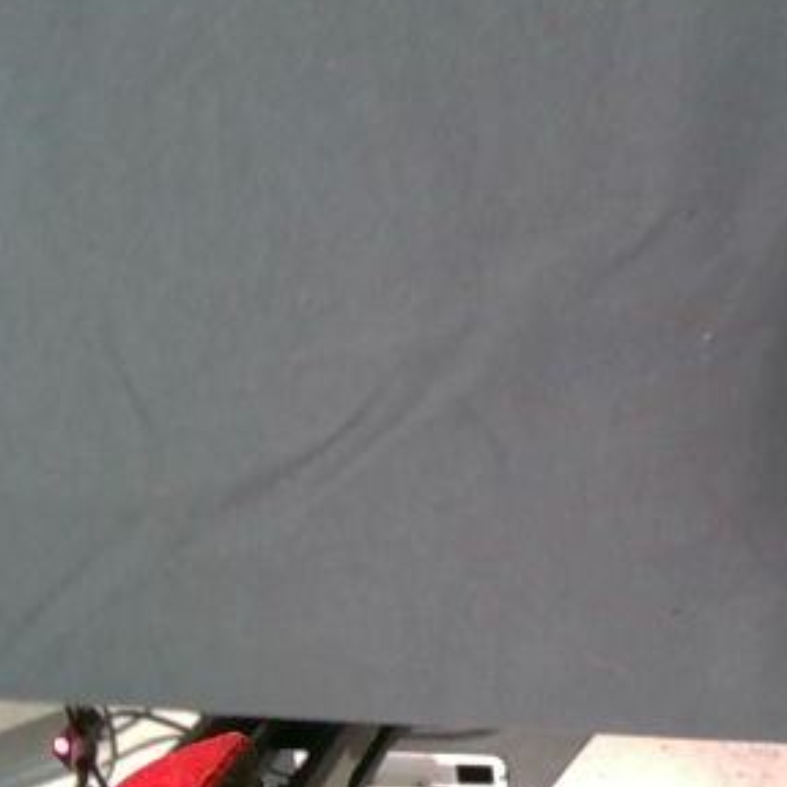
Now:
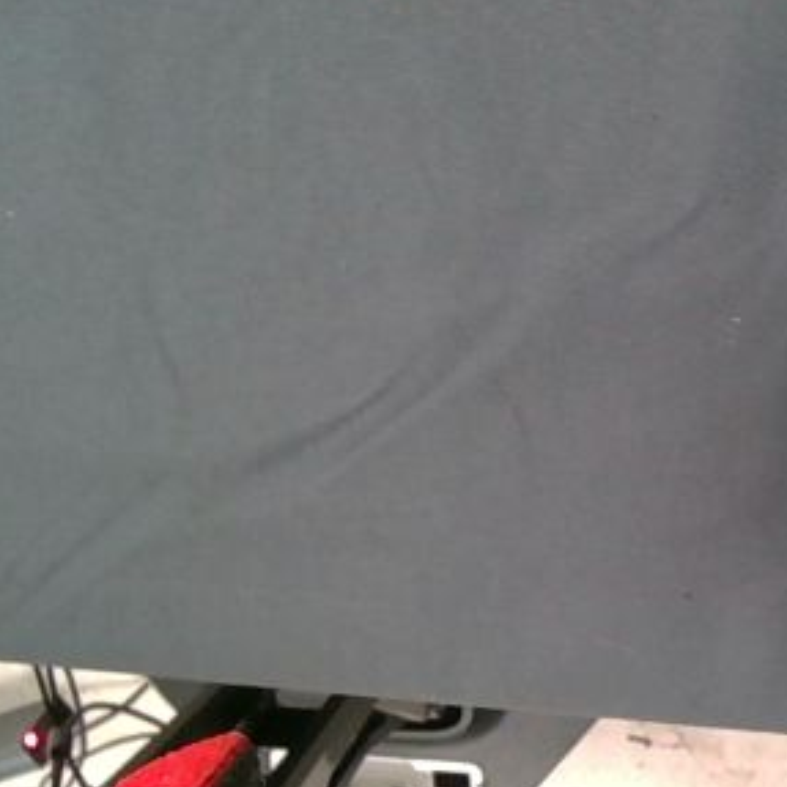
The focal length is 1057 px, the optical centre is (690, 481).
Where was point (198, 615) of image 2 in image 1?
[186, 649]
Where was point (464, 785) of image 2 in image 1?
[488, 777]
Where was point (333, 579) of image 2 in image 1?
[317, 609]
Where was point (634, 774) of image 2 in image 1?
[658, 757]
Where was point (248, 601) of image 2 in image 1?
[234, 634]
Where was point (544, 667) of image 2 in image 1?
[535, 688]
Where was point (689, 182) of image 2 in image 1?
[651, 197]
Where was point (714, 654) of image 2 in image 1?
[705, 668]
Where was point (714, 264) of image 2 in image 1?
[681, 279]
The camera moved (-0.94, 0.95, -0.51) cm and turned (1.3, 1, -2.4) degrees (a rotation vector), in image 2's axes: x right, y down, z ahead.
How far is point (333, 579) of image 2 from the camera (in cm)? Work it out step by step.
Same point in image 1: (317, 609)
Lens distortion: small
Corrected for the turn = (317, 609) rotated by (-1.3, -1, 2.4) degrees = (289, 618)
Parallax in x = 289 - 333 = -44 px
Pixels from centre = 289 - 690 = -401 px
Depth = (focal length * move right - pixels from centre * move ahead) / parallax = (1057 * (-0.94) - (-401) * (-0.51)) / (-44) = (-993.58 - 204.51) / (-44) = -1198.09 / (-44) = 27.2 cm
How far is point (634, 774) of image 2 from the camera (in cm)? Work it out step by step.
Same point in image 1: (658, 757)
Lens distortion: small
Corrected for the turn = (658, 757) rotated by (-1.3, -1, 2.4) degrees = (627, 781)
Parallax in x = 627 - 634 = -7 px, too small to triangulate
Estimated depth: about 150.6 cm
